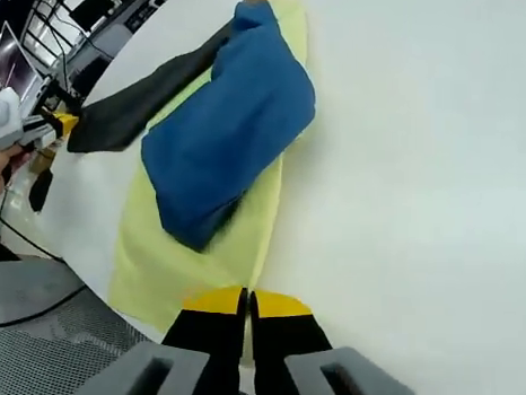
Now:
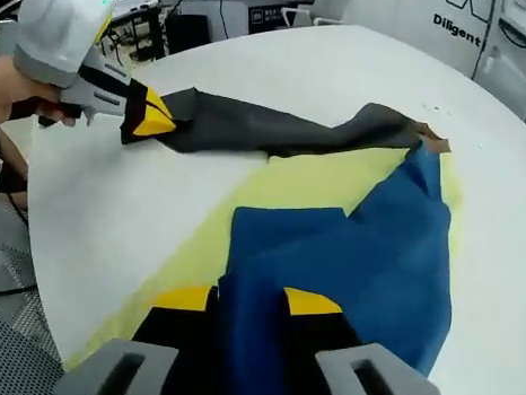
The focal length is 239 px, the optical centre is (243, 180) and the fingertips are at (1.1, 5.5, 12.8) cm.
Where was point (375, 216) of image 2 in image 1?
[225, 65]
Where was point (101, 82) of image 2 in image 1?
[35, 126]
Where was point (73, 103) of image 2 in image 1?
[29, 142]
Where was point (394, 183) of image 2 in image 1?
[232, 39]
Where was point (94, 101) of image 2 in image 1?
[37, 134]
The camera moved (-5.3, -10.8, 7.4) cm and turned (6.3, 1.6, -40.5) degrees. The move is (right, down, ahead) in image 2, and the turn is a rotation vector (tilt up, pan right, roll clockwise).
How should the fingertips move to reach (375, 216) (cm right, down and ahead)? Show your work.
Same point in image 1: (225, 65)
Lens distortion: too large to triangulate
Estimated depth ≈ 16.1 cm
Right of the camera ≈ 10.0 cm
Down from the camera ≈ 2.7 cm
Offset = (right, down, depth) - fingertips = (10.0, 2.7, 16.1) - (1.1, 5.5, 12.8) = (8.9, -2.8, 3.3) cm
Between the fingers? no
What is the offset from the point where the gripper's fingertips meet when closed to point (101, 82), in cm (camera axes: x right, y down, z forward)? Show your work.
Same point in image 1: (35, 126)
Lens distortion: too large to triangulate
Estimated depth ≈ 17.8 cm
Right of the camera ≈ -13.1 cm
Down from the camera ≈ -8.9 cm
Offset = (right, down, depth) - fingertips = (-13.1, -8.9, 17.8) - (1.1, 5.5, 12.8) = (-14.2, -14.4, 5.0) cm
Between the fingers? no
